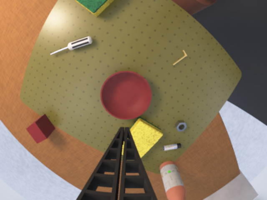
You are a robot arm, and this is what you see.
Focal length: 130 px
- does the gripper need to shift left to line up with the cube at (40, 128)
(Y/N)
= Y
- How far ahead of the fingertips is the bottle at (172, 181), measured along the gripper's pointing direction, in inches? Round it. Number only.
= 2
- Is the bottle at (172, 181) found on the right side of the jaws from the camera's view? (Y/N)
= Y
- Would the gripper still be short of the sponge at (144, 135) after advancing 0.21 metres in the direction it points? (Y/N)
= N
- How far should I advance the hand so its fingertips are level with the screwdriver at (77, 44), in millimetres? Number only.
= 111
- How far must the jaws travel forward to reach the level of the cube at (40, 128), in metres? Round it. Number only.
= 0.08
